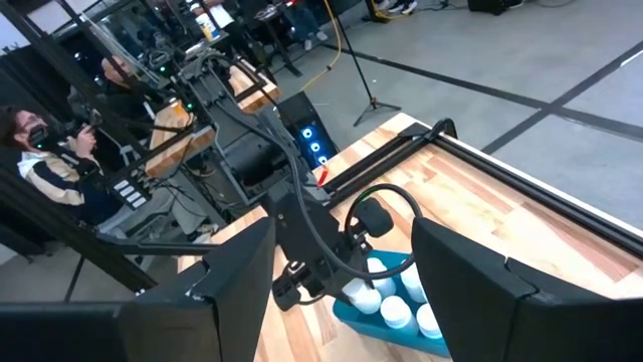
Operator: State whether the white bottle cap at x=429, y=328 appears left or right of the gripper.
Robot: right
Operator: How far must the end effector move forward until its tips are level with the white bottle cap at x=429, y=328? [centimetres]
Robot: about 22.8cm
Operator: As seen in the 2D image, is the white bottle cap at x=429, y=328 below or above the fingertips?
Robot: below
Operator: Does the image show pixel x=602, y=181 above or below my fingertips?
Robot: above
